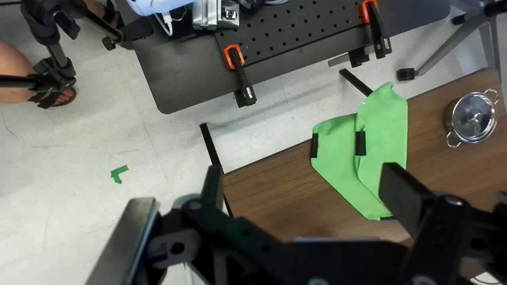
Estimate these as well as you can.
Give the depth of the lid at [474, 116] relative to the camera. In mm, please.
613 mm
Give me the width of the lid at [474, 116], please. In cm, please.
10.1 cm
